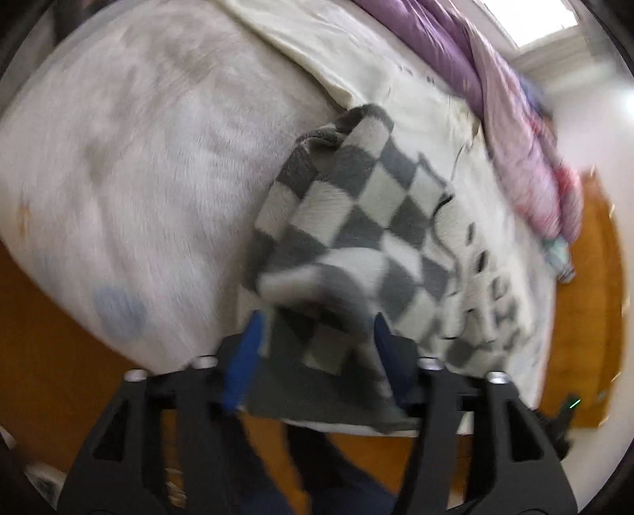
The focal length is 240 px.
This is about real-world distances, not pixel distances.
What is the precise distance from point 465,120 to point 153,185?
0.657 metres

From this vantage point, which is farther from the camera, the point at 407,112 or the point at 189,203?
the point at 407,112

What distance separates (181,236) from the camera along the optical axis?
0.673 ft

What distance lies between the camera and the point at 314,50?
0.886ft

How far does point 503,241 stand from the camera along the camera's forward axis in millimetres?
561

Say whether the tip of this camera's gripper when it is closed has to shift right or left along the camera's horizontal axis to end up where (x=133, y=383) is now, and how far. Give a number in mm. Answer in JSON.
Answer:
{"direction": "left", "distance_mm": 62}

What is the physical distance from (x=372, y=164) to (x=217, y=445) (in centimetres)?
22.7

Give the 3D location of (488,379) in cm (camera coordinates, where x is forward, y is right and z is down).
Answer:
(6.3, 6.2, 4.4)

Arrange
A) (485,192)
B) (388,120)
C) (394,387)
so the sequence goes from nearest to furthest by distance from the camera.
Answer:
(394,387) → (388,120) → (485,192)

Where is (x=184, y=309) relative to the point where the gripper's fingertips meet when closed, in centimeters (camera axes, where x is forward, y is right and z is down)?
(7.2, -12.4, 1.4)

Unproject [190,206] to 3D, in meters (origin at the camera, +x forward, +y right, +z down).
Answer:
(0.210, -0.123, -0.049)

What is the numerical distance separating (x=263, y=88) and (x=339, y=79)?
0.109 metres

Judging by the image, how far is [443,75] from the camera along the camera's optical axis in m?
0.508

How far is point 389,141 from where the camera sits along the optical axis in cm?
22.4

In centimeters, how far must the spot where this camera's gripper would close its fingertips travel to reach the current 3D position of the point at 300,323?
6.2

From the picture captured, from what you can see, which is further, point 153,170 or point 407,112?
point 407,112

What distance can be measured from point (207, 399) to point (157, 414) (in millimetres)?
24

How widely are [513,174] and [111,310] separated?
1.022 meters

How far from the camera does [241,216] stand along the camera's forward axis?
0.231 meters

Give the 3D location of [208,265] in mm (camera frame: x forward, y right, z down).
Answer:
(215, -103, 7)

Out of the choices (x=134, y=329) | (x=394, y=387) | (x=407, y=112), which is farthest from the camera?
(x=407, y=112)

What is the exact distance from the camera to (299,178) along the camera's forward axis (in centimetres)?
23.1

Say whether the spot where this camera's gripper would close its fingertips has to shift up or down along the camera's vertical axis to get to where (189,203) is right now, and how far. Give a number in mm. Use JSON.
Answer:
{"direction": "up", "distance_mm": 87}

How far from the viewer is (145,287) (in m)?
0.185

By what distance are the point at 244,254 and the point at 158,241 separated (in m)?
0.087

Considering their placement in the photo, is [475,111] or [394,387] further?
[475,111]

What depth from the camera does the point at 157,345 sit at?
18.9 cm
